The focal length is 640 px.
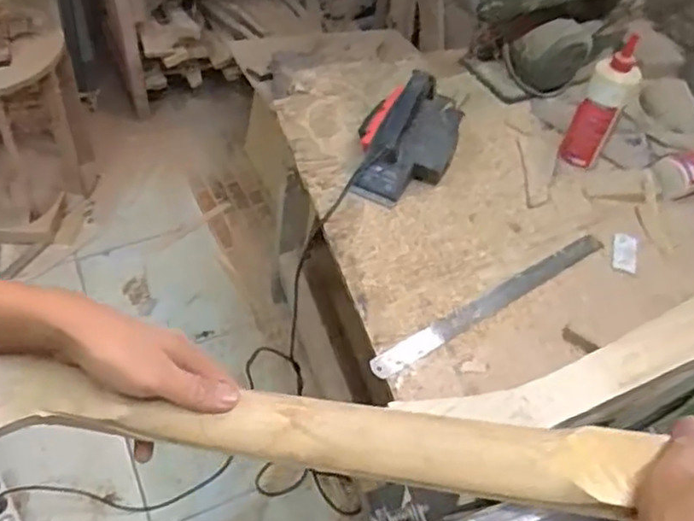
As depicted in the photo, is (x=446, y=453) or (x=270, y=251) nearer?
(x=446, y=453)

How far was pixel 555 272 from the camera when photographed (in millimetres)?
971

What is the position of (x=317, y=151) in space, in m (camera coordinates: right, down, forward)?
(-0.052, -0.190, 1.096)

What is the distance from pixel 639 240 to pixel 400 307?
0.40 m

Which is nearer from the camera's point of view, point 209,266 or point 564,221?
point 564,221

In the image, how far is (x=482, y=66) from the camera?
1271mm

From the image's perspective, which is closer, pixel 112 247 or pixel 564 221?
pixel 564 221

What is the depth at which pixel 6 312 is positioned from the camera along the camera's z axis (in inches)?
15.22

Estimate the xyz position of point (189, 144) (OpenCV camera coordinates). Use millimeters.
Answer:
(-552, -404, 2152)

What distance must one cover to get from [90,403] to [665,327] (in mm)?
673

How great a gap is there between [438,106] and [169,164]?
52.92 inches

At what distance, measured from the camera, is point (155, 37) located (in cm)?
184.6

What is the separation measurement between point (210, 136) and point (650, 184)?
148.3cm

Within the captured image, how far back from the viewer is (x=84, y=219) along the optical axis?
178.4 cm

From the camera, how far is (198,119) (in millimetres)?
2180

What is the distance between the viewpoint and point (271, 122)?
1898 mm

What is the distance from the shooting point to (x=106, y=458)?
142.9cm

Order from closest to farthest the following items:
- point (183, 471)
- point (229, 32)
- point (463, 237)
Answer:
point (463, 237) < point (183, 471) < point (229, 32)

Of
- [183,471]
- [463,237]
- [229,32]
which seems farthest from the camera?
[229,32]

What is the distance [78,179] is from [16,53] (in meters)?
0.49

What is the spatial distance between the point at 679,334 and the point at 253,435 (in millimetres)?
569

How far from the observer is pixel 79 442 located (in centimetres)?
141.9

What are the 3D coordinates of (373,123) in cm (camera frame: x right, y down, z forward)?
(4.2, -22.5, 104.0)
